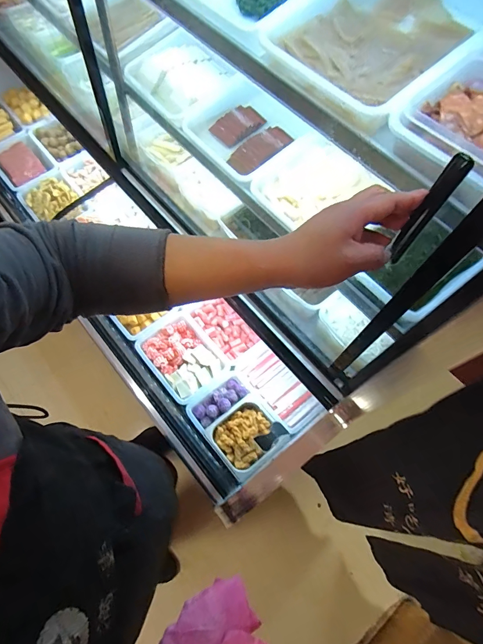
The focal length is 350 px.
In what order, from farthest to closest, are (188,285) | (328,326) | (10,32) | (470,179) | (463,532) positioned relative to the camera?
1. (10,32)
2. (328,326)
3. (463,532)
4. (470,179)
5. (188,285)

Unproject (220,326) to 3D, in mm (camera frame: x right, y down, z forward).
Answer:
(-71, 22, 1091)

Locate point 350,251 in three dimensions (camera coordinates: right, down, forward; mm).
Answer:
(96, -61, 329)

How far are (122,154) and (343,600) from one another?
5.763 ft

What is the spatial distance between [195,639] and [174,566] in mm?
906

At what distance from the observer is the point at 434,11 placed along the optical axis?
0.538 m

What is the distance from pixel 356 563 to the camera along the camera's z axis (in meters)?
1.332

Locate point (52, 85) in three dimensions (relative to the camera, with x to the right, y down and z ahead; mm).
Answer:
(-718, -878, 1352)

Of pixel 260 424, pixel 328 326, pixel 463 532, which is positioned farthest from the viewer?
pixel 260 424

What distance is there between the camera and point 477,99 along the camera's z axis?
1.436 feet

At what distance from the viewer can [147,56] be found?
0.832m

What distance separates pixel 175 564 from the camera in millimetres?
1194

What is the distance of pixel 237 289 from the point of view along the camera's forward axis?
1.216 feet

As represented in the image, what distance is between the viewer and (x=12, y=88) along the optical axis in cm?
139.9

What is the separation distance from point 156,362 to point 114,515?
2.121 feet

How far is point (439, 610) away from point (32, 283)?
1.365 m

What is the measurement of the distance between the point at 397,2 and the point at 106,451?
0.755 metres

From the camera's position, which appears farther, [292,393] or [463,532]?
[292,393]

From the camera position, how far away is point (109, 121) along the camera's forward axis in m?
1.049

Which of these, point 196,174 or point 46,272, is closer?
point 46,272

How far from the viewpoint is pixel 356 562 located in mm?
1334

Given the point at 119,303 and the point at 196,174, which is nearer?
the point at 119,303

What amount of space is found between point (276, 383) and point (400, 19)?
792 mm
